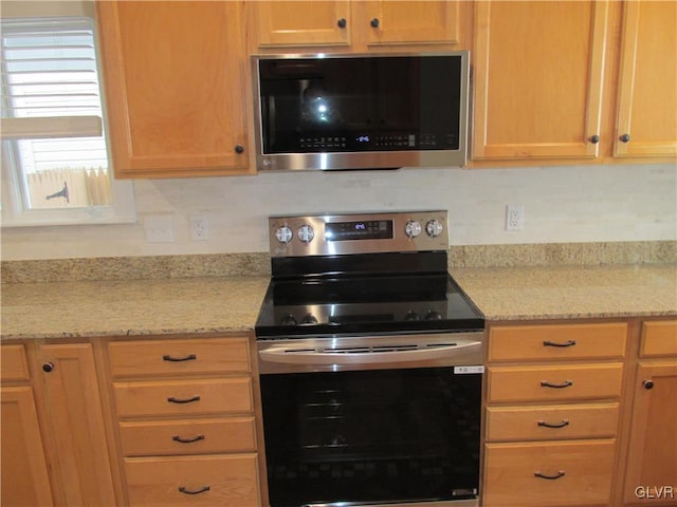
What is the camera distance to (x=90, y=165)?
2.02 m

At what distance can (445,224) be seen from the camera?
6.66 feet

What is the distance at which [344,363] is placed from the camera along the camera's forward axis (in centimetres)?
153

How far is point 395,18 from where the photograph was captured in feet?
5.30

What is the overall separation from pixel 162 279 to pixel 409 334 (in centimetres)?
112

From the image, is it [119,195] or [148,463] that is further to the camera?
[119,195]

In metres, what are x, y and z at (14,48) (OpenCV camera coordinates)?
(-1.29, -0.82, 1.92)

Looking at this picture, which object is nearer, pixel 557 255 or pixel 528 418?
pixel 528 418

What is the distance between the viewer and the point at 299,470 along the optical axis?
165 cm

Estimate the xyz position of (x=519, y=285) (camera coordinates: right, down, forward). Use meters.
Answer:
(0.69, 0.12, 1.84)

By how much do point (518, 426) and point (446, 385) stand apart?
0.30m

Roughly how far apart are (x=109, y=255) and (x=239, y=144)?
840 millimetres

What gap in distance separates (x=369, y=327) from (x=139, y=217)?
3.75 feet

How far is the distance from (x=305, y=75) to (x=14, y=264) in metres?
1.48

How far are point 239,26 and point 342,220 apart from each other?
0.81m

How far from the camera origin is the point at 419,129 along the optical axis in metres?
1.64

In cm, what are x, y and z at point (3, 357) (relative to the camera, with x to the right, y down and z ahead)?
(-106, 33, 153)

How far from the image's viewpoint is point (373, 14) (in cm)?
161

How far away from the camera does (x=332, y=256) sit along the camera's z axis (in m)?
2.01

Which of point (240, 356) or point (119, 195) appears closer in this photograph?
point (240, 356)

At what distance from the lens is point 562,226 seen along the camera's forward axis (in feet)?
6.89
